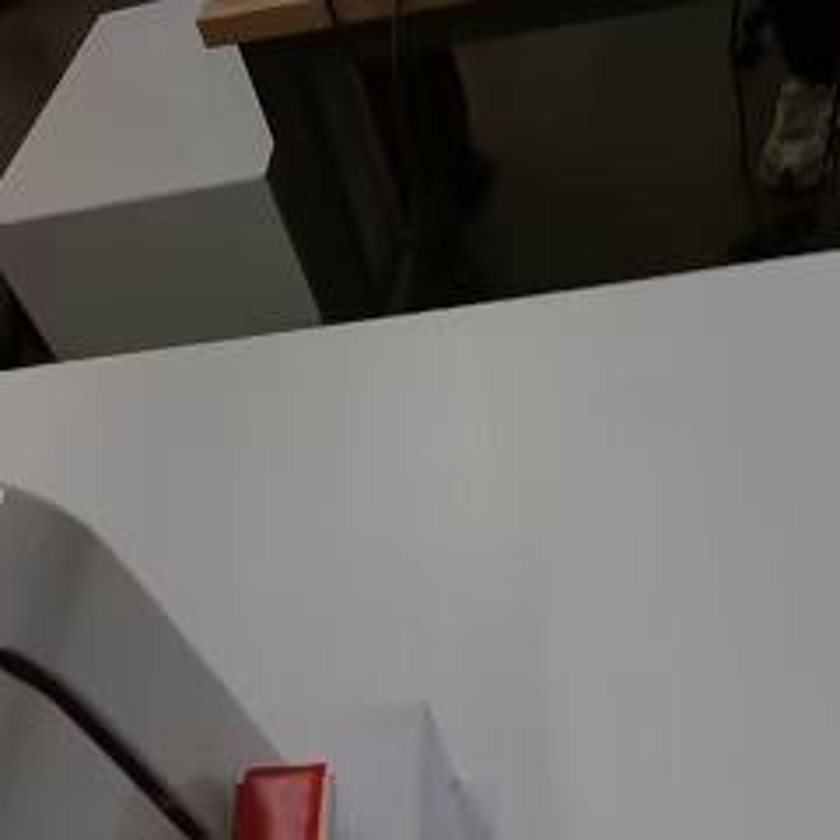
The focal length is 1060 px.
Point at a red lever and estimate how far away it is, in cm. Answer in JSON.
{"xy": [281, 803], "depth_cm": 24.1}
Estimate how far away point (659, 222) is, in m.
1.86
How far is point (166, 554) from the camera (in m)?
0.48
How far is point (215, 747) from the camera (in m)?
0.24
